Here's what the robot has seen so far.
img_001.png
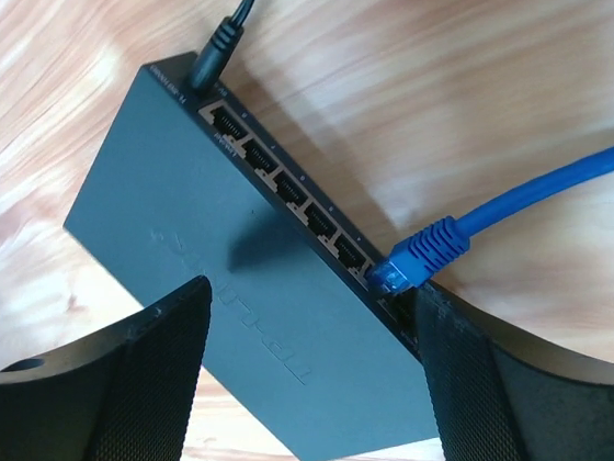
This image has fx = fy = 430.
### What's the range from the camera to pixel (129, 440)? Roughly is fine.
8 cm

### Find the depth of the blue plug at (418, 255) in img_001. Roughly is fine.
12 cm

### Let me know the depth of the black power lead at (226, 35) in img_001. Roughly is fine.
12 cm

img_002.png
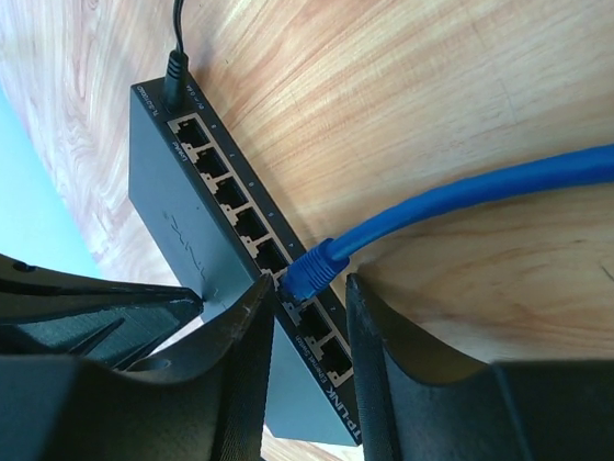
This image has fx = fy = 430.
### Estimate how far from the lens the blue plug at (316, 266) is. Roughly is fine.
13 cm

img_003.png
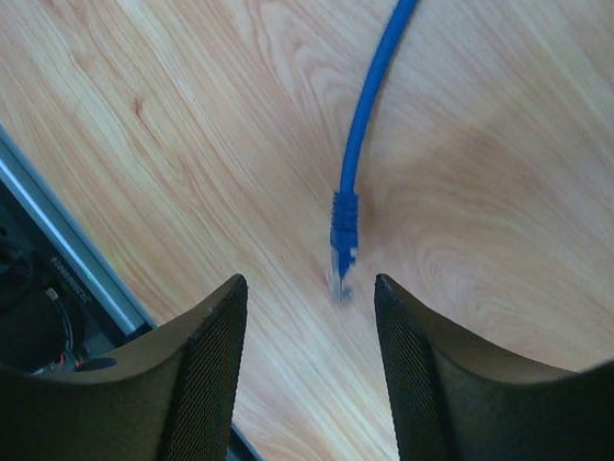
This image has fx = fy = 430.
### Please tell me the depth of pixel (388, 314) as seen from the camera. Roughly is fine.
12 cm

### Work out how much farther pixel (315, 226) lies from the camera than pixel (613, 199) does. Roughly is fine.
5 cm

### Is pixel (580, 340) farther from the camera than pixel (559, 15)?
yes

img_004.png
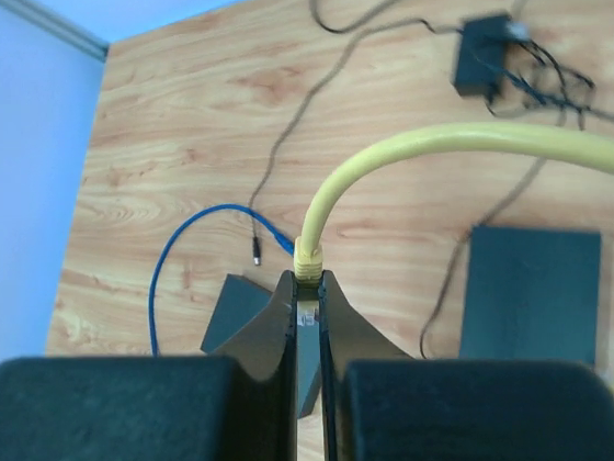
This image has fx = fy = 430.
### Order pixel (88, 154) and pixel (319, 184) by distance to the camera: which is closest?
pixel (319, 184)

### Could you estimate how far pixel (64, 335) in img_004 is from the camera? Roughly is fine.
72 cm

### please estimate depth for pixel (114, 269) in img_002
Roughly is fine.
64 cm

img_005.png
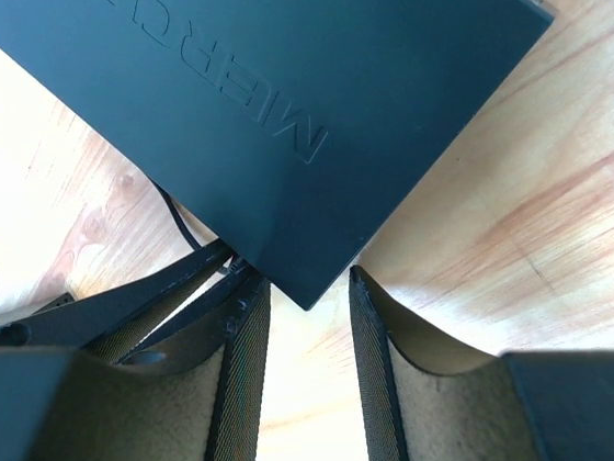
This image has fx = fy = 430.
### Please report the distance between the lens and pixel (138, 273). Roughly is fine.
22 cm

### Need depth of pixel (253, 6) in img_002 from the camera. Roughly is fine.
13 cm

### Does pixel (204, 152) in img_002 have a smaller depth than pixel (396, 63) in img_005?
no

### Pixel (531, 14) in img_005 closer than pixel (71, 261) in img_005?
yes

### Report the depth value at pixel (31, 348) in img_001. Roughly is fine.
35 cm

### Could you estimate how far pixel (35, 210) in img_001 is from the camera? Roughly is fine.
24 cm

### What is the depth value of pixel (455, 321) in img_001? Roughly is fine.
10 cm

